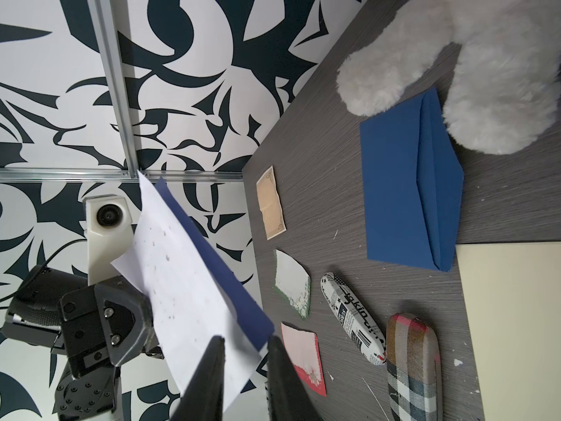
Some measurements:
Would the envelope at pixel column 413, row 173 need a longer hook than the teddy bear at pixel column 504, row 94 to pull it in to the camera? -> Yes.
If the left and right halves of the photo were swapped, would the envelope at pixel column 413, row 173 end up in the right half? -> No.
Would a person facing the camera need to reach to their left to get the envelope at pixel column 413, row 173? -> Yes.
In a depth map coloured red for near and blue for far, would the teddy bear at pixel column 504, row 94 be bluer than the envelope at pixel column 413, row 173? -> No.
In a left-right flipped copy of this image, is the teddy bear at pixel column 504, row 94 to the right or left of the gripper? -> Left.
